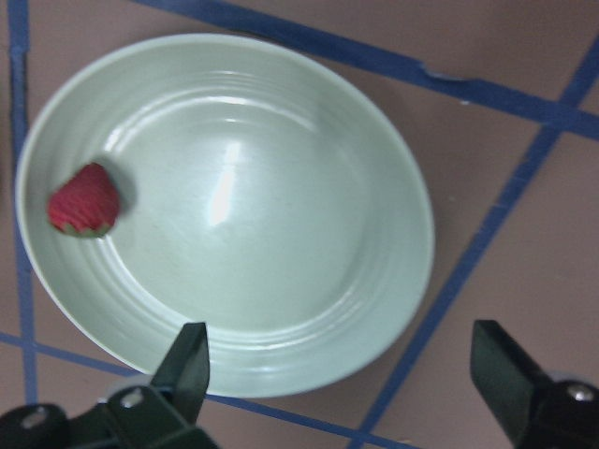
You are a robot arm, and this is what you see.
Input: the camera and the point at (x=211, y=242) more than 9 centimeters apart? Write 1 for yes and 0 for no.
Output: 1
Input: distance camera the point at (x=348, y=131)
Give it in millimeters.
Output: 180 millimeters
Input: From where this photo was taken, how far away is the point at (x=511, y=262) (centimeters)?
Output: 22.0 centimeters
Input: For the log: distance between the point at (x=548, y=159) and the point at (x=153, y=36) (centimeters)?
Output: 17.8 centimeters
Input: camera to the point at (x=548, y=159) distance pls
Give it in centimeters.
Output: 19.2 centimeters
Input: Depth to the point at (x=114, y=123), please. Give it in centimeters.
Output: 19.3 centimeters
